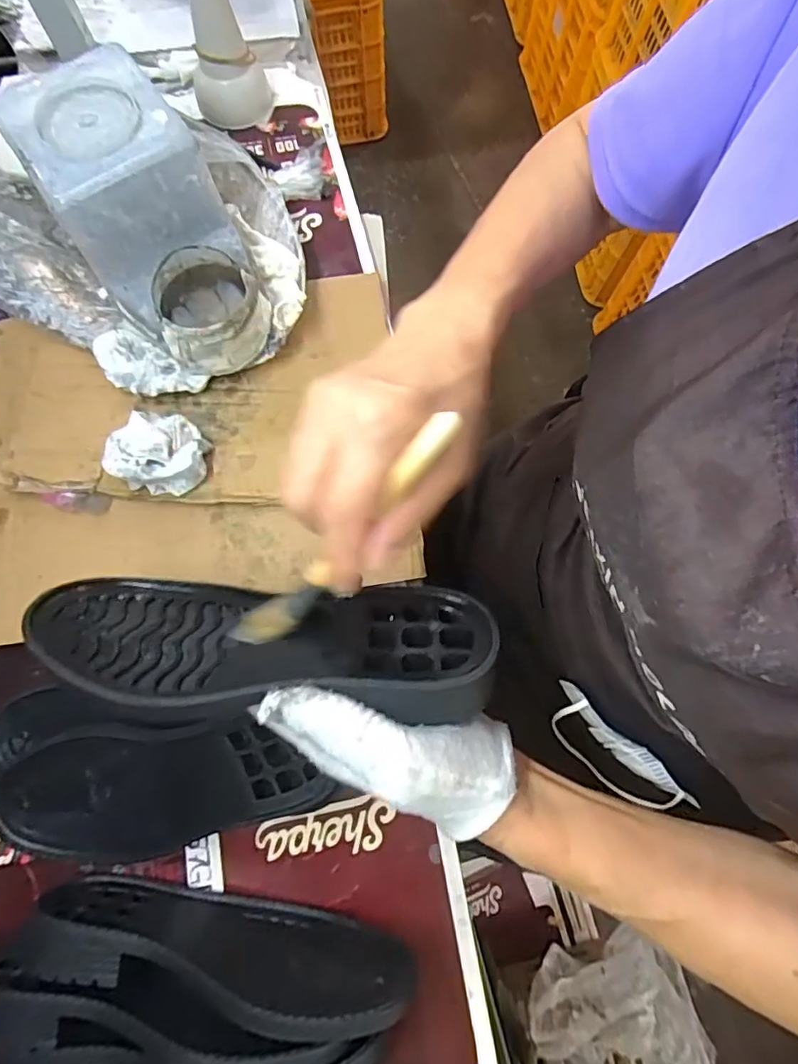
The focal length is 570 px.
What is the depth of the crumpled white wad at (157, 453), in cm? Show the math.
Endpoints: (102, 453), (210, 453)
Real span ~ 7.5 cm
Span in pixels = 210 - 102 = 108 px
Depth = focal length * real span / span in pixels = 570 * 7.5 / 108 = 39.6 cm
